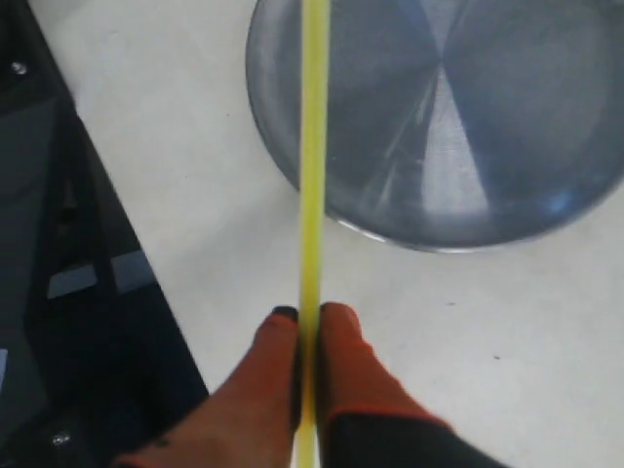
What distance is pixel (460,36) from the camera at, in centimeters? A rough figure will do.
Close to 33 centimeters.
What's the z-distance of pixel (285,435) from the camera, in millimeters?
Maybe 68 millimeters.
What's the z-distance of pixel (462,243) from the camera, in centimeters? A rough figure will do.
Close to 30 centimeters.
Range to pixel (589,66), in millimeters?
That's 313 millimeters.
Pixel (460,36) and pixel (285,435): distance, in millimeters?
approx 319 millimeters
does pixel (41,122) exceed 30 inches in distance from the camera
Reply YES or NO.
NO.
